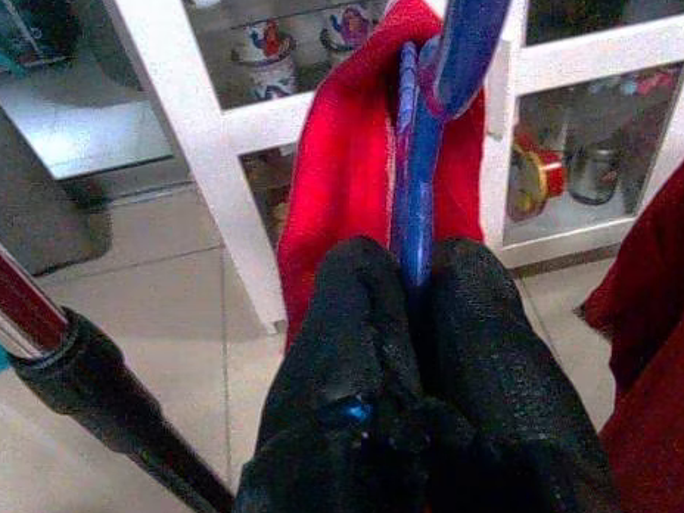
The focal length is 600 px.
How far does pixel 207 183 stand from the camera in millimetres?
714

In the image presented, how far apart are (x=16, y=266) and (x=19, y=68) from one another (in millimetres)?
1033

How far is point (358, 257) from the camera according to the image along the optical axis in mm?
81

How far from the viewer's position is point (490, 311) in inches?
2.87

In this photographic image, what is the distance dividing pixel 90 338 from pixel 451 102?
19.6 cm

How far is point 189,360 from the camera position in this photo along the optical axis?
1002mm

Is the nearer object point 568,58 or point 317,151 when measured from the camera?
point 317,151

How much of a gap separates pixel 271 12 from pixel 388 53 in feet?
1.849

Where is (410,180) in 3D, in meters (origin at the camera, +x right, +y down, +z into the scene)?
(0.010, -0.011, 0.086)

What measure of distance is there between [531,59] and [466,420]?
69.1 centimetres

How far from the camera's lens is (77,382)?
0.739ft

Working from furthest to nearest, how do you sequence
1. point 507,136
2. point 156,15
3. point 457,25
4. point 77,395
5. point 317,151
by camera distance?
point 507,136, point 156,15, point 77,395, point 317,151, point 457,25

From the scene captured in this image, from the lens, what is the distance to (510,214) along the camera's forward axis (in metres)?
0.930

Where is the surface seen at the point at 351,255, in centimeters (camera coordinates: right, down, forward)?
(0.1, 0.0, 8.1)

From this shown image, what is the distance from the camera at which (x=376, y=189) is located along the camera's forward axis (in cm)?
13.4

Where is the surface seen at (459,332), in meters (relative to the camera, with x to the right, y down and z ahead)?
(0.014, 0.009, 0.071)

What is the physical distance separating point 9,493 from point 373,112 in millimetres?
993

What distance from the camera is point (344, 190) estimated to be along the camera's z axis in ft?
0.433

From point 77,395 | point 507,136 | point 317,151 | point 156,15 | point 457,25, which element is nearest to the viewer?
point 457,25

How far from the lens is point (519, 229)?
3.146 ft

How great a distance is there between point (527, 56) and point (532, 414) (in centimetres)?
68.7

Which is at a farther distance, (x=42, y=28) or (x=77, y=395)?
(x=42, y=28)

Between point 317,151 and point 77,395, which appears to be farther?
point 77,395
